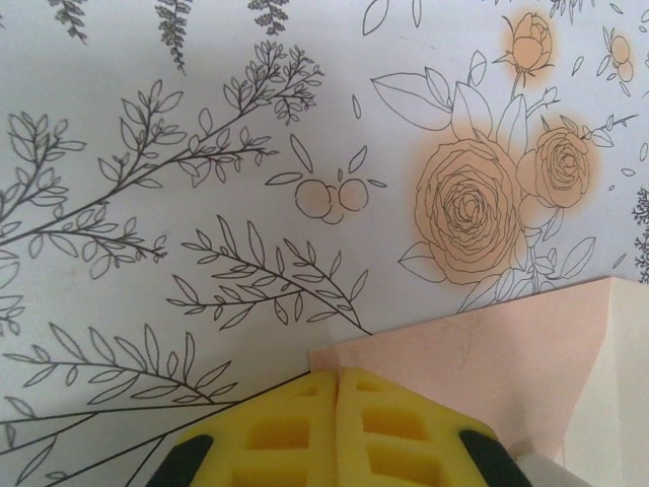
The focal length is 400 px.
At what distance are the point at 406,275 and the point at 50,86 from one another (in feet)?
0.28

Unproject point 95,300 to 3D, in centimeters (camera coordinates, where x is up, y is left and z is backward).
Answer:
(-1.1, 4.5, -7.6)

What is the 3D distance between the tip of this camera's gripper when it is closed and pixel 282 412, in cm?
2.4

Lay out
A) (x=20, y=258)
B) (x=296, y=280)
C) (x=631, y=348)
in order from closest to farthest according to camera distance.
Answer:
(x=20, y=258) < (x=296, y=280) < (x=631, y=348)

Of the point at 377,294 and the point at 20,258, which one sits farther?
the point at 377,294

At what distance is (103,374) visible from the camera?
7.6 centimetres

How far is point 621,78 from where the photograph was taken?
0.14m

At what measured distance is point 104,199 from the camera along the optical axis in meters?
0.08

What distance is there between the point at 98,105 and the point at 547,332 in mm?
134

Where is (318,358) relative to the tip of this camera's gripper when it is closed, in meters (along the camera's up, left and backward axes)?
(0.007, 0.004, 0.000)

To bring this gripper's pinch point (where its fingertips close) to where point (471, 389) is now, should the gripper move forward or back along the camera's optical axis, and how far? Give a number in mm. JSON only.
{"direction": "forward", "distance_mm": 18}

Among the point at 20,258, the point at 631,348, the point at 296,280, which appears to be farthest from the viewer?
the point at 631,348

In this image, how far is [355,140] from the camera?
3.85 inches

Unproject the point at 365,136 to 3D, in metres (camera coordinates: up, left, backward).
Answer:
(0.027, -0.009, -0.099)

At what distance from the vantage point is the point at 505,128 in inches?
4.62

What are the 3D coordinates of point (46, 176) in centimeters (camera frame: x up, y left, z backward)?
(1.3, 5.2, -7.2)

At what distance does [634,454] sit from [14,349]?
191 mm

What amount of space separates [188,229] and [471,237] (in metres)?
0.08

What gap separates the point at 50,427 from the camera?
73 millimetres

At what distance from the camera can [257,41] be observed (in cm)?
8.8

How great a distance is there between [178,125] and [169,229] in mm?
22

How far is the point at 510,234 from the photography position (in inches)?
4.66

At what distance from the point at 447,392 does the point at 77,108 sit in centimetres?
11.0

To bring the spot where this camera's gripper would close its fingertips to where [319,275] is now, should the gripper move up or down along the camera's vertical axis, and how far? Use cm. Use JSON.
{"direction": "up", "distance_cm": 2.7}

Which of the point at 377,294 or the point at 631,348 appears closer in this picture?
the point at 377,294

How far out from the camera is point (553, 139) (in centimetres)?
12.6
